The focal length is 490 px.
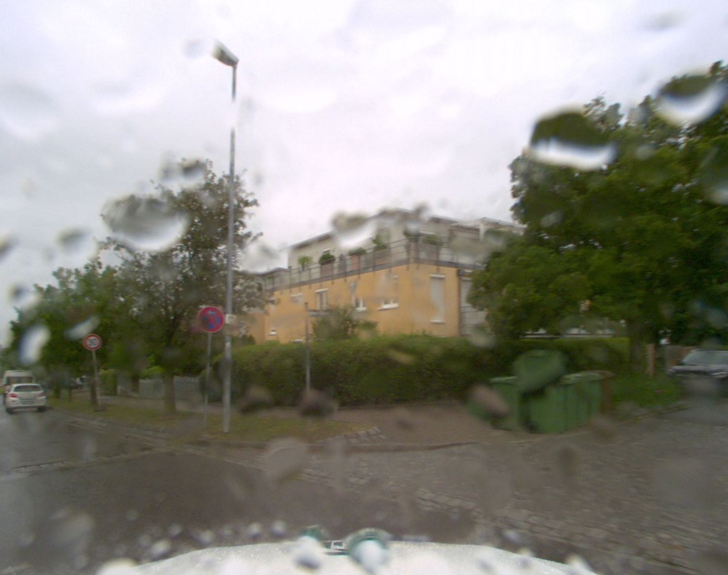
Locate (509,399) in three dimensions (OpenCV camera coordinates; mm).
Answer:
(2920, 2272, 9857)

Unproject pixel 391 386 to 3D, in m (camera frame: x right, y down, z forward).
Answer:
(0.82, 3.10, 15.10)

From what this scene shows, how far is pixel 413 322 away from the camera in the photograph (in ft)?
70.2

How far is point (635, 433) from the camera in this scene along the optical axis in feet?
30.0

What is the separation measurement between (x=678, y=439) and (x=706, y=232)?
5.86 meters

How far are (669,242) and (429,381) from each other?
7.03 m

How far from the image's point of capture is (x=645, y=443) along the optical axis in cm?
826

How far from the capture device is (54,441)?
10402 mm

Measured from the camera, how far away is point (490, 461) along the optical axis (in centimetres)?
679

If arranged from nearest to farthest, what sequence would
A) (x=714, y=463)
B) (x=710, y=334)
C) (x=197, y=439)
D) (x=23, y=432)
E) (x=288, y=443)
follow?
(x=714, y=463) < (x=288, y=443) < (x=197, y=439) < (x=23, y=432) < (x=710, y=334)

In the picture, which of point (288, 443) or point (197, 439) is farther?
point (197, 439)

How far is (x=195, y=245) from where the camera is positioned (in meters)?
12.3

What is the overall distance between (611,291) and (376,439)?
6664 mm

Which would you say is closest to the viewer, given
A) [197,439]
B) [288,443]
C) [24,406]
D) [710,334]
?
[288,443]

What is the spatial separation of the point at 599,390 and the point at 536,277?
115 inches

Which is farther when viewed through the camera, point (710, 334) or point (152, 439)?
point (710, 334)

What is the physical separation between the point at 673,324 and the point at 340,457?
1056 inches

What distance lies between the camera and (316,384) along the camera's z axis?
16.2 meters

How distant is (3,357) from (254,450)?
83.1m

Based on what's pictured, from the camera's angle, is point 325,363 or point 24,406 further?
point 24,406

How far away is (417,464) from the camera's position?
6.57 meters

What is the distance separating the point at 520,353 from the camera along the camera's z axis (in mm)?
15504

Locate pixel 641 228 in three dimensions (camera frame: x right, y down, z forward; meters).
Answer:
(5.80, -1.16, 10.88)
